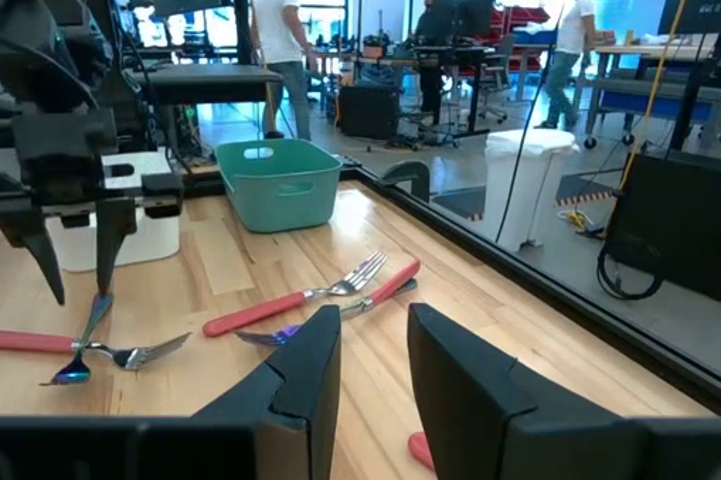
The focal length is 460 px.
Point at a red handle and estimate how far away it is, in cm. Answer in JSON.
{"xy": [240, 319], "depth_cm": 40.2}
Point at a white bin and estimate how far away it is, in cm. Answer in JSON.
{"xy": [155, 244], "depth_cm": 51.1}
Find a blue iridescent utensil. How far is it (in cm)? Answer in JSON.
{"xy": [72, 374], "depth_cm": 33.0}
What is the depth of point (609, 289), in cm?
209.5
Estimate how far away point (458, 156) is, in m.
4.356
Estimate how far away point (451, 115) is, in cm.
513.4
